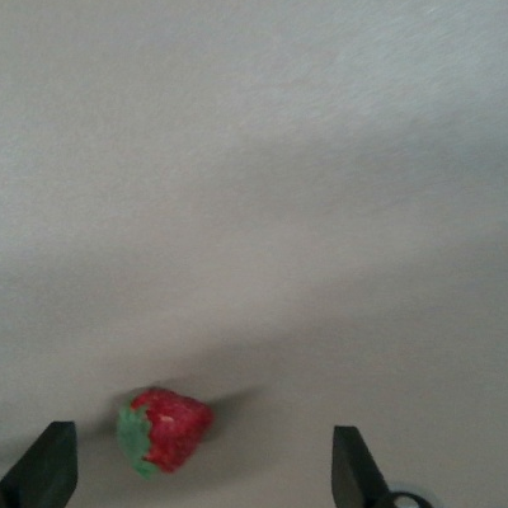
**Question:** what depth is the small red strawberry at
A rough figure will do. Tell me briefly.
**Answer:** 18 centimetres or so.

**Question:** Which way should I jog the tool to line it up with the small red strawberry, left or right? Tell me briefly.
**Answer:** For the small red strawberry, it's left.

